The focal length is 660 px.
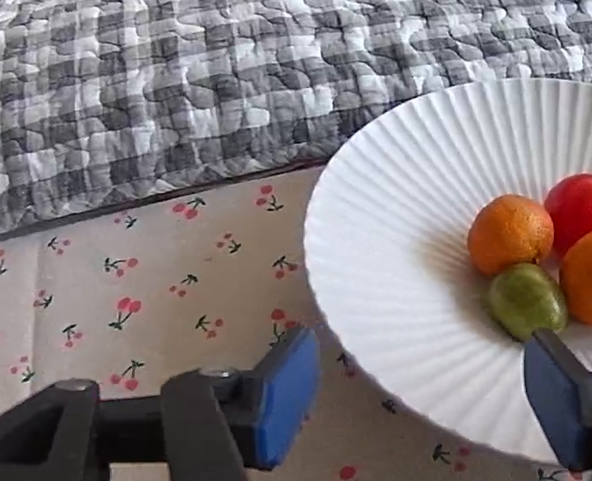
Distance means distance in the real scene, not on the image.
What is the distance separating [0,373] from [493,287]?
0.744 ft

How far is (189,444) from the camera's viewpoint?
0.086m

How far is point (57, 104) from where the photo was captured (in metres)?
0.349

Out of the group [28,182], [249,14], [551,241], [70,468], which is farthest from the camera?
[249,14]

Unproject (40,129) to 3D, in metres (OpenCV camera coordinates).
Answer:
(-0.145, -0.058, 0.345)

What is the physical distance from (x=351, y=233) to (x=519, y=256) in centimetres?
6.9

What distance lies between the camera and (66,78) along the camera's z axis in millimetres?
355

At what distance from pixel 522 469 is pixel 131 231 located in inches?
8.77

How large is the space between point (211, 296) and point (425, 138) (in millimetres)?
125

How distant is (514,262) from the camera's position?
0.253 m

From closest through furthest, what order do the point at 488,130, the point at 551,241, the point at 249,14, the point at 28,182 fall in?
the point at 551,241, the point at 488,130, the point at 28,182, the point at 249,14

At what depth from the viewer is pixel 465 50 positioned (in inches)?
13.88

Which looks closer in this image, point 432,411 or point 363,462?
point 432,411

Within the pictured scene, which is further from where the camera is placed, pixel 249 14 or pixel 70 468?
pixel 249 14

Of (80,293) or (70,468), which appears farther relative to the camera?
(80,293)

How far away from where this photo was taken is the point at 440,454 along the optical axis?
0.754 feet

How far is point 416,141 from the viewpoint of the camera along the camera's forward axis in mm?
305

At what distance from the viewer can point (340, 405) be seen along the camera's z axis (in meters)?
0.252

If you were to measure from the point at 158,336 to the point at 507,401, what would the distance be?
155 millimetres

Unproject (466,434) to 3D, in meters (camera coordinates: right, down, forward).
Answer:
(0.050, 0.059, 0.188)

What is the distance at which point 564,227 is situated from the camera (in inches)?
10.29

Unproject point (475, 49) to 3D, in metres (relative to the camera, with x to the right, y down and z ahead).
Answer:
(0.100, -0.109, 0.353)
